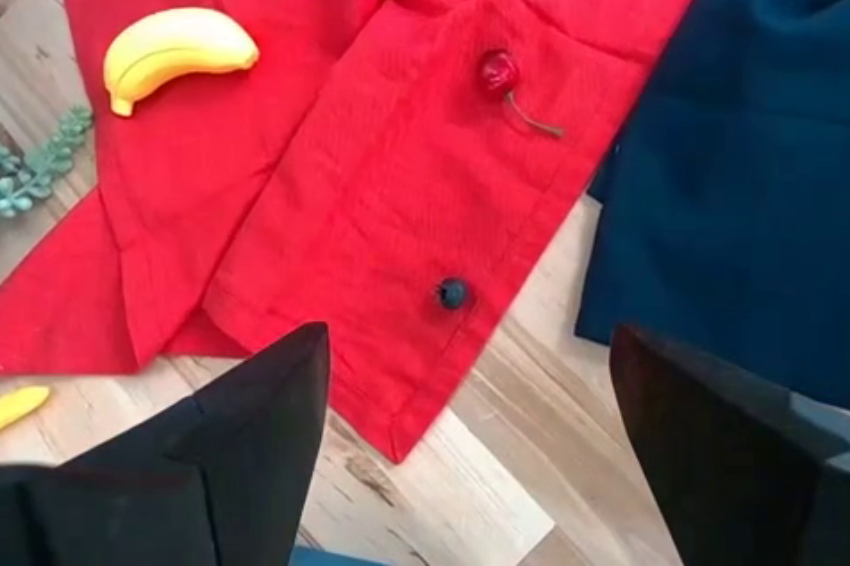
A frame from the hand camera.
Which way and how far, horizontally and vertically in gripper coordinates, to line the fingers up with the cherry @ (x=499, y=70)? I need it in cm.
2.6 cm to the right / 3.6 cm up
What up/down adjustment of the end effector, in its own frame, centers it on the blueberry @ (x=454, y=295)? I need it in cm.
6.2 cm down
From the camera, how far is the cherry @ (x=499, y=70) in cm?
28.2 cm
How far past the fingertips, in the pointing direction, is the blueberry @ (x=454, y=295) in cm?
15.0 cm
